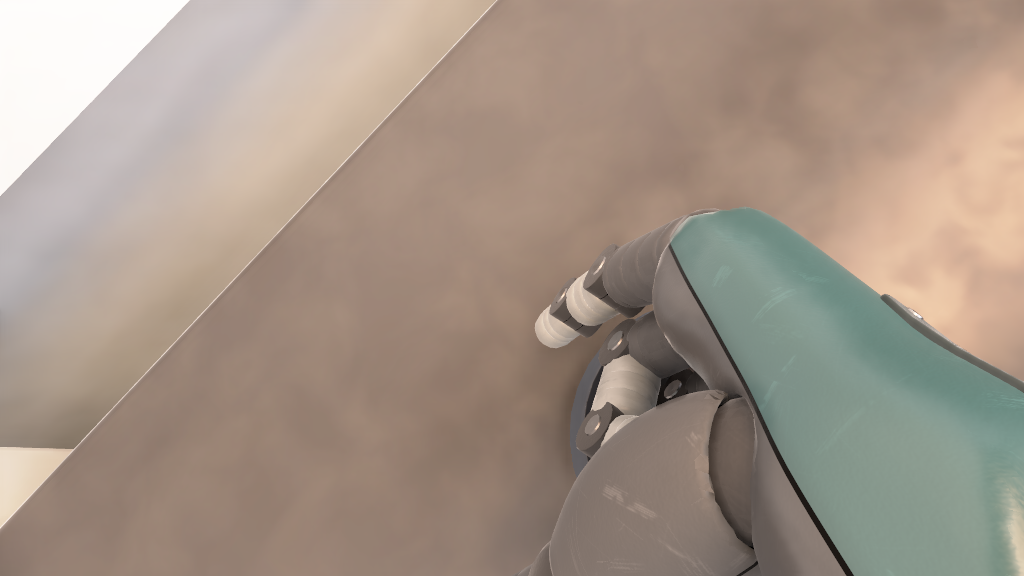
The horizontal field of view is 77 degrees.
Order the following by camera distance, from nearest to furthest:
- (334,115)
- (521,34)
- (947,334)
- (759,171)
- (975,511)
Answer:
1. (975,511)
2. (947,334)
3. (759,171)
4. (521,34)
5. (334,115)

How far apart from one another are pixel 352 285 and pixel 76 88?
7.89 inches

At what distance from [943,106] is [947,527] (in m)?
0.262

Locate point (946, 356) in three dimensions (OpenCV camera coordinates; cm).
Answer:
(5.6, 0.9, 8.4)

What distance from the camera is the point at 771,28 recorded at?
29.4 centimetres

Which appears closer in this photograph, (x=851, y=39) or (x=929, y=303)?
(x=929, y=303)

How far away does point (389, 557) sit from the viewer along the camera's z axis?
0.271 meters

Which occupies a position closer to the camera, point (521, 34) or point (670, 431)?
point (670, 431)

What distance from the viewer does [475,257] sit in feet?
0.978

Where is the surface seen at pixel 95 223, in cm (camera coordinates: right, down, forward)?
(-37.3, -5.8, 58.2)

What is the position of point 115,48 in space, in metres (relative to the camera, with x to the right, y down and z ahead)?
(-0.218, -0.131, 0.357)

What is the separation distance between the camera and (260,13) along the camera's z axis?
0.566 meters

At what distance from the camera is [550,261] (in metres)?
0.289

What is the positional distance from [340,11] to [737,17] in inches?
17.58

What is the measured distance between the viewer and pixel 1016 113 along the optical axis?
0.854 ft

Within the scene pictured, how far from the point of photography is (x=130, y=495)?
0.307 metres

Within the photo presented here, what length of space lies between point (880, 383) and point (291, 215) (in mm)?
756

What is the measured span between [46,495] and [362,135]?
530mm

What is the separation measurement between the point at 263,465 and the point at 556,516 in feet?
0.445

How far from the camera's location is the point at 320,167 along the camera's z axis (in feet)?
2.451

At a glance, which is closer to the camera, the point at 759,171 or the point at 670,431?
the point at 670,431

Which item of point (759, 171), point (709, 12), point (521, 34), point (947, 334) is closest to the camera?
point (947, 334)

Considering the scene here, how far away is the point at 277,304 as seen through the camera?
31.6cm
